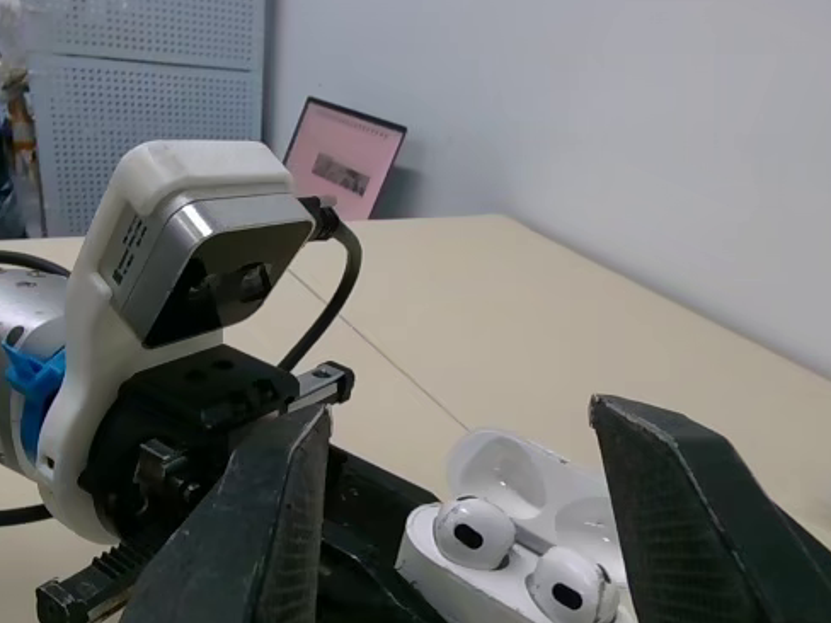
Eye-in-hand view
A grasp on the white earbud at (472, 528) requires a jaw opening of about 1.6 centimetres.
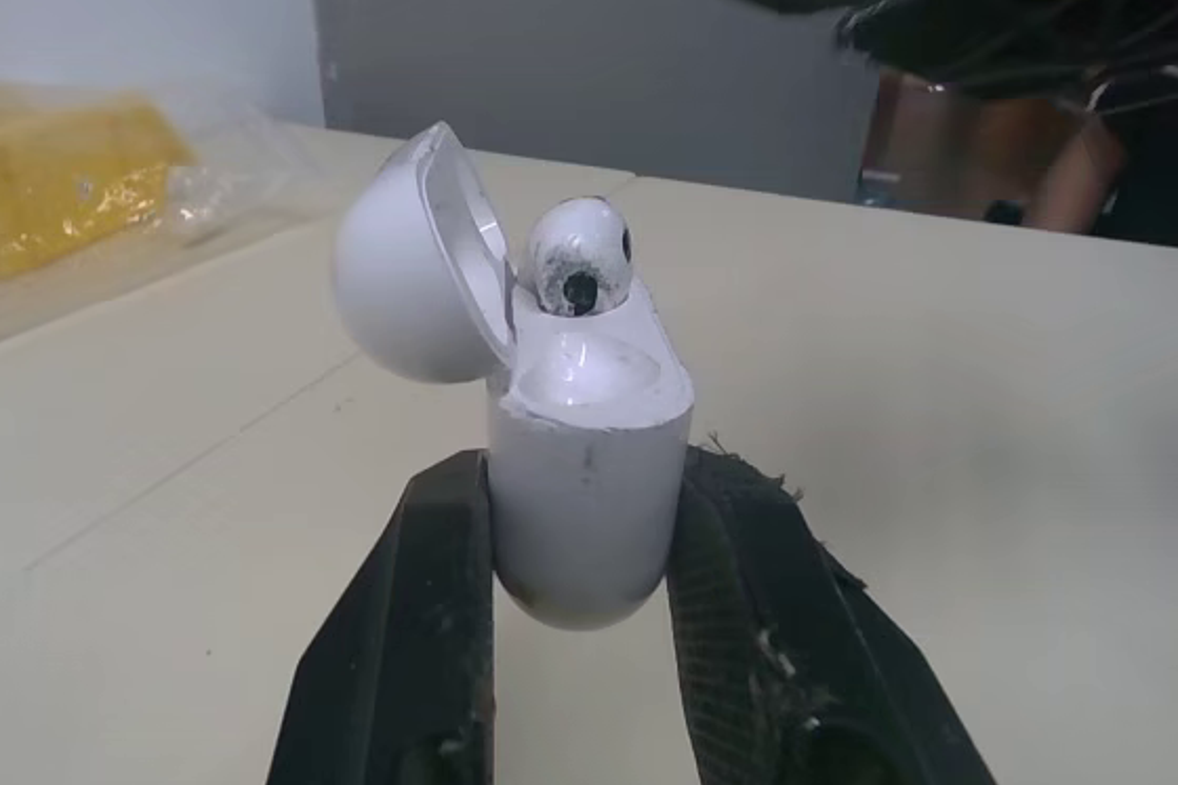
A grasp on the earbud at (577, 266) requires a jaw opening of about 1.0 centimetres.
